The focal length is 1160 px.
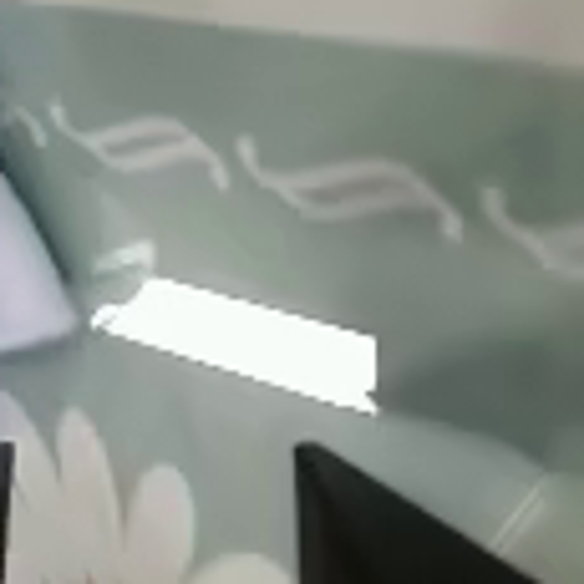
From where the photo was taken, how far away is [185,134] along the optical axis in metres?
0.18

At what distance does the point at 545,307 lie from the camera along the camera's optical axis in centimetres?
15.5

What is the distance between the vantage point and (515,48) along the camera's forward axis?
0.14 metres

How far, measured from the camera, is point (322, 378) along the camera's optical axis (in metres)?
0.18

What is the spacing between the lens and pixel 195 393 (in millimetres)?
203

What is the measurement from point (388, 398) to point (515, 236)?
36 millimetres

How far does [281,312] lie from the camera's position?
0.18m

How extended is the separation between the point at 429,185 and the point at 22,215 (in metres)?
0.08

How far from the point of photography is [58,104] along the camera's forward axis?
190mm

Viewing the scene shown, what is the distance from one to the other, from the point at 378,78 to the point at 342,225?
0.02 meters

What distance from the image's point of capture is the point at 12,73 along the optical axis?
193 millimetres

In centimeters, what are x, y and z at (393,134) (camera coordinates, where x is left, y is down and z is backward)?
(-1.3, -2.1, -15.6)

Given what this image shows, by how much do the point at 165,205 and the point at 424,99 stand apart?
53mm

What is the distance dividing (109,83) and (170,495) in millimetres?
81

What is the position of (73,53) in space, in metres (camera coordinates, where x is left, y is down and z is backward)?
(0.035, -0.038, -0.182)

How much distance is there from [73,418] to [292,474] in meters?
0.05

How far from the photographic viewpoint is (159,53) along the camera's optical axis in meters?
0.17

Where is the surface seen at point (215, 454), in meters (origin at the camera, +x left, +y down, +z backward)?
(0.013, 0.029, -0.206)
